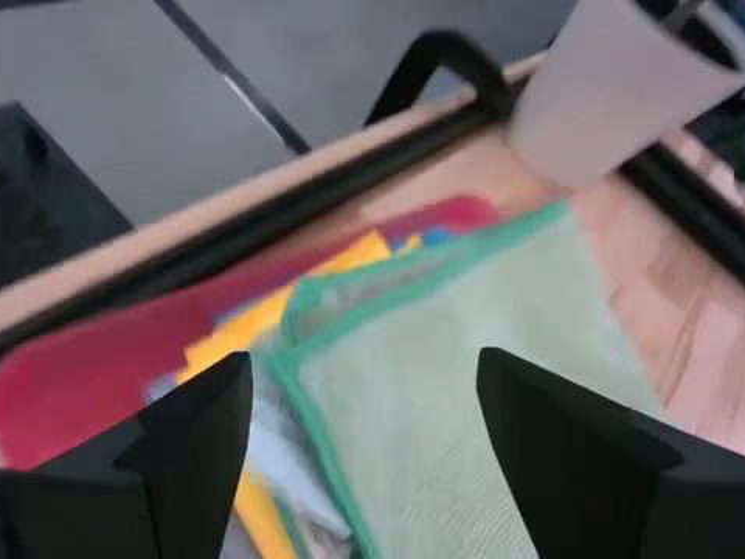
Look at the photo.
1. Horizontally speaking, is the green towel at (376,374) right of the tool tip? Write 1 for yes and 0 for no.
1
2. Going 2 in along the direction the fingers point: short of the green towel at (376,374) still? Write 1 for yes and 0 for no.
1
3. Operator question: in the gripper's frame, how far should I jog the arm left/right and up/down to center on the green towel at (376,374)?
right 0.4 in; down 1.4 in
